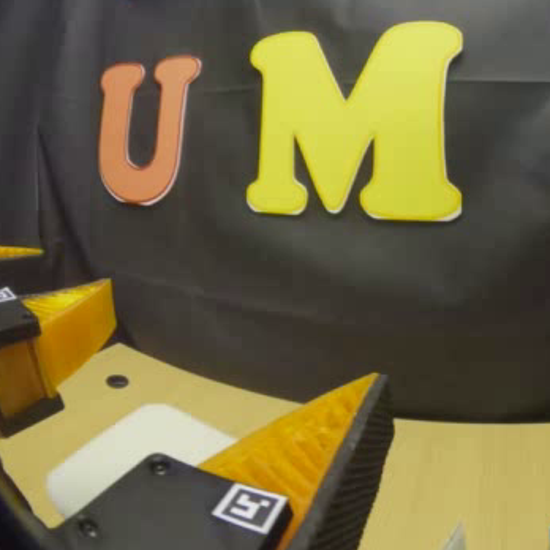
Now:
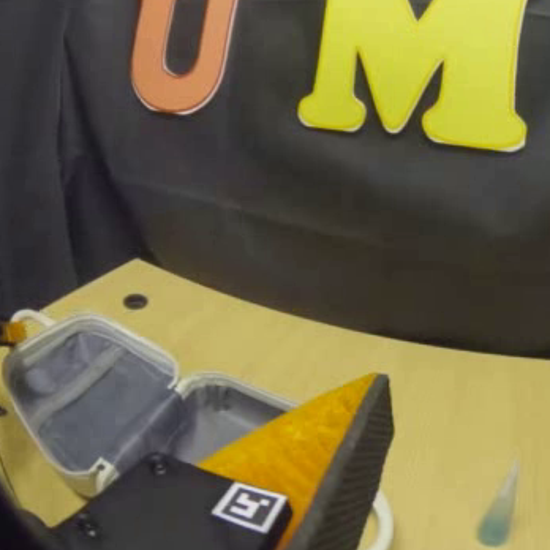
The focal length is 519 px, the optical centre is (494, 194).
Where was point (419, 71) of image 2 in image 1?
[352, 150]
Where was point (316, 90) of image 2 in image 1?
[261, 177]
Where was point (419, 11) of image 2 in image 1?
[347, 92]
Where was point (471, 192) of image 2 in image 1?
[416, 264]
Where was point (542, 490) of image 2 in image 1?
out of view
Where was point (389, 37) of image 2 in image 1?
[321, 120]
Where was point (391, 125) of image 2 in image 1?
[331, 205]
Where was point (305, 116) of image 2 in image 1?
[254, 202]
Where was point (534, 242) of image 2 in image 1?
[490, 306]
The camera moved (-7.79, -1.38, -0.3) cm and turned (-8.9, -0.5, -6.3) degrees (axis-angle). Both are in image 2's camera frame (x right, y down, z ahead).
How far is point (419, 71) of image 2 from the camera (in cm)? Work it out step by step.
Match in image 1: (352, 150)
Lens distortion: too large to triangulate
Depth by eye ≈ 76.7 cm
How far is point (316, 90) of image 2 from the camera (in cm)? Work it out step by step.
Match in image 1: (261, 177)
Lens distortion: too large to triangulate
Depth by eye ≈ 78.5 cm
